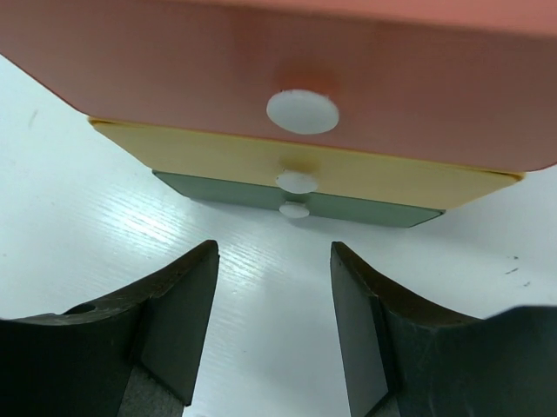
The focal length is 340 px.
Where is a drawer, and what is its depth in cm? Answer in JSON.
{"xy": [354, 174], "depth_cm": 16.0}
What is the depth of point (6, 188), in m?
0.292
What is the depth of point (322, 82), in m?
0.091
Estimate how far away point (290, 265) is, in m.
0.274
